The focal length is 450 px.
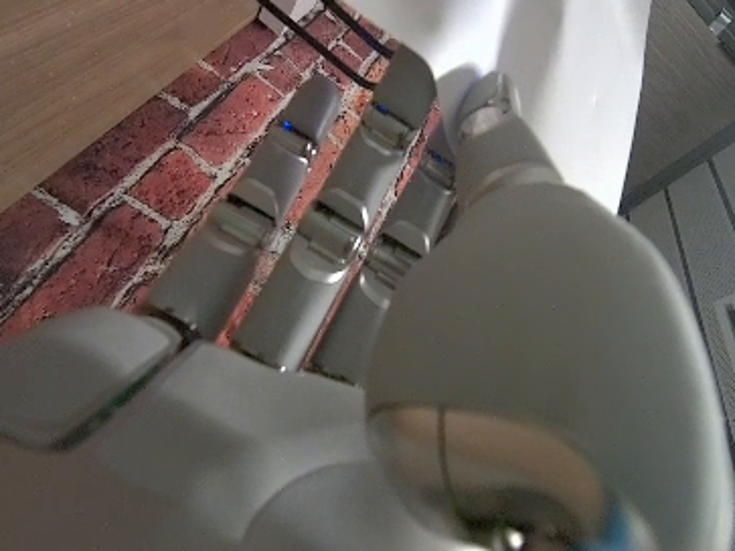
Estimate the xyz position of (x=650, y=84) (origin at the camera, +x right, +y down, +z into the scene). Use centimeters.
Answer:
(116.7, -72.7, 178.1)

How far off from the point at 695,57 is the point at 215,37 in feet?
6.193

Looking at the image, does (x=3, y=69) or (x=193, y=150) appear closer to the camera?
(x=3, y=69)

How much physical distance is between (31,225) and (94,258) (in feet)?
0.181

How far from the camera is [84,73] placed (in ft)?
1.300

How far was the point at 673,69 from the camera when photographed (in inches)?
68.04

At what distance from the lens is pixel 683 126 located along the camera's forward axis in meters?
1.851

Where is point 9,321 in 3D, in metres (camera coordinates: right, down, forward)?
(-0.291, 0.034, 0.387)

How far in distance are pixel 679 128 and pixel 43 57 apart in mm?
2235

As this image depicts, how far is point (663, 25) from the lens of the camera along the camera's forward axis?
1.645 meters

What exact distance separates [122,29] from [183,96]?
0.563ft

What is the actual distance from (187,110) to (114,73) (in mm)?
132

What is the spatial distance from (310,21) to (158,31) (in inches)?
16.34

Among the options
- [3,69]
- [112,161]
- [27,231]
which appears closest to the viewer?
[3,69]

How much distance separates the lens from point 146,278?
45.8cm

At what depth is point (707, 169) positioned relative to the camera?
1855 millimetres

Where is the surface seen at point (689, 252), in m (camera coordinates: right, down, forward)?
(1.260, -0.084, 1.701)

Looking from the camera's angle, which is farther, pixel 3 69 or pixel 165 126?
pixel 165 126

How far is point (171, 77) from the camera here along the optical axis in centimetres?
57.2

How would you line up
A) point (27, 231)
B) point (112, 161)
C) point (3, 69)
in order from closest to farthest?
point (3, 69) < point (27, 231) < point (112, 161)

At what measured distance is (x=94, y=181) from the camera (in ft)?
1.546

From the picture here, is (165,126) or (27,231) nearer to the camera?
(27,231)

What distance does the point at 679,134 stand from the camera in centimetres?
187.6
